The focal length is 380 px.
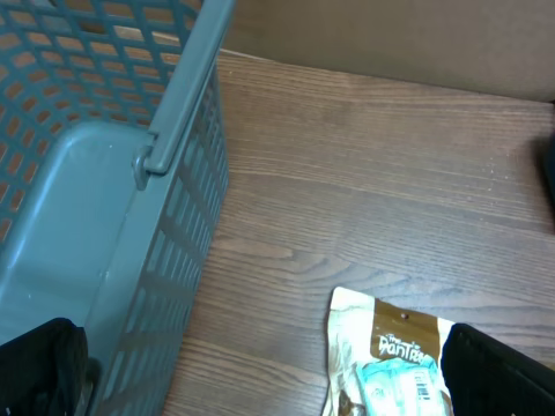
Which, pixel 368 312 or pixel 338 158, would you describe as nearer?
pixel 368 312

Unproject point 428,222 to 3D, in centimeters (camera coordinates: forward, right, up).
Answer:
(44.2, 17.3, -1.7)

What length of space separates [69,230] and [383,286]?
368mm

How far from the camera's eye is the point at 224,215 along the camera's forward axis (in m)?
0.45

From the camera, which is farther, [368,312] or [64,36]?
[368,312]

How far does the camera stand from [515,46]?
42.2 cm

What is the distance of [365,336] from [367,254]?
0.09m

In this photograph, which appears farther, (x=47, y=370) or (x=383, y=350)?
(x=383, y=350)

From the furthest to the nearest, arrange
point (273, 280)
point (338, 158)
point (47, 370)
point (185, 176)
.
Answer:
point (338, 158) > point (273, 280) > point (185, 176) > point (47, 370)

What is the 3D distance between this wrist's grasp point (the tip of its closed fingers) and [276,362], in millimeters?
330

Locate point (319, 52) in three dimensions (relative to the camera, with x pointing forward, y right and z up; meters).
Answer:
(0.494, 0.055, 0.203)

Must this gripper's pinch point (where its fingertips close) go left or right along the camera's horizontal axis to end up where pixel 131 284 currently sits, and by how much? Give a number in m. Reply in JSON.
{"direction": "left", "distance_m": 0.055}

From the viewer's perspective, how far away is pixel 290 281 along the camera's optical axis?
42.5 centimetres

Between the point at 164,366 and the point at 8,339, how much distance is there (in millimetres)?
199

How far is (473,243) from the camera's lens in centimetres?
43.2

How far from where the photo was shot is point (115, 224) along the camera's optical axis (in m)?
0.44

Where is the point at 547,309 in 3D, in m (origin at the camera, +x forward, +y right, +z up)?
(0.407, 0.284, -0.107)

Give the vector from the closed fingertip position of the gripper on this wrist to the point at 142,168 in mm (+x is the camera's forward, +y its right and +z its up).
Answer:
(74, -56, 52)

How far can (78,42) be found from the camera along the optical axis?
344 mm

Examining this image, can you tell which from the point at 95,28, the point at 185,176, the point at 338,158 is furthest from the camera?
the point at 338,158

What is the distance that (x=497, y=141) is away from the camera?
0.47 m

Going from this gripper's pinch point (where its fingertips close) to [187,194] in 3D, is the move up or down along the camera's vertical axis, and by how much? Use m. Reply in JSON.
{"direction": "up", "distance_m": 0.043}

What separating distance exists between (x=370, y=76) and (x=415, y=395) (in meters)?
0.38

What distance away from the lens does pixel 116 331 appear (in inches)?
5.79

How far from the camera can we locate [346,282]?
1.387ft

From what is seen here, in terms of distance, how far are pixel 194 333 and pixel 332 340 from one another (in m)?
0.15

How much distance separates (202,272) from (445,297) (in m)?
0.27
